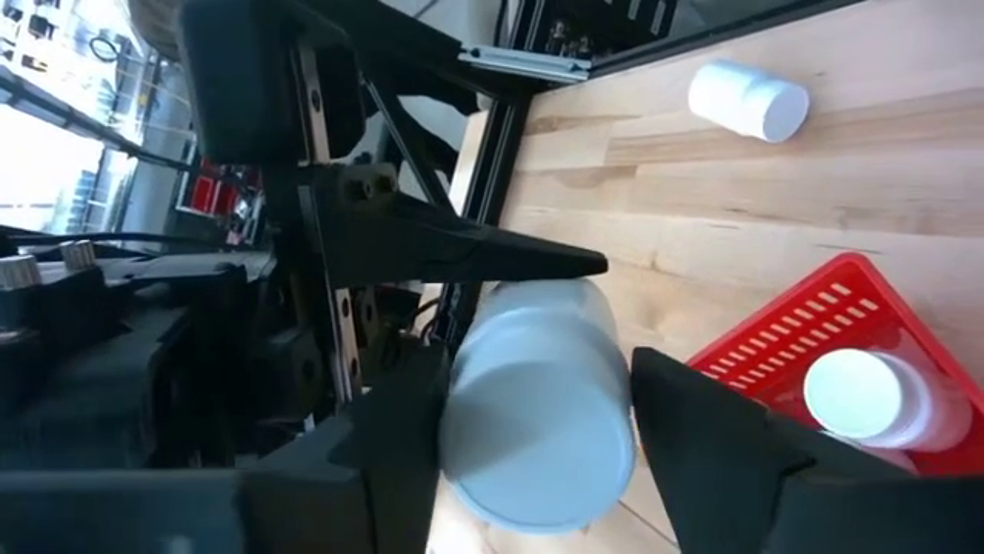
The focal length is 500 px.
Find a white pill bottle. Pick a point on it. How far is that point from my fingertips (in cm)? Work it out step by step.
Where the fingertips would meet: at (542, 369), depth ≈ 11.0 cm
White pill bottle: at (538, 391), depth ≈ 8.7 cm
Forward = object depth − fingertip depth = 8.7 − 11.0 = -2.3 cm
Right of the fingertips ≈ -0.3 cm
Down from the fingertips ≈ 0.0 cm
Distance = √(forward² + right² + down²) = √((-2.3)² + (-0.3)² + 0.0²) = 2.3 cm
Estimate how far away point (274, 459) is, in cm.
6.2
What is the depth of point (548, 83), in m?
0.588
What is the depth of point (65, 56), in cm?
281.2
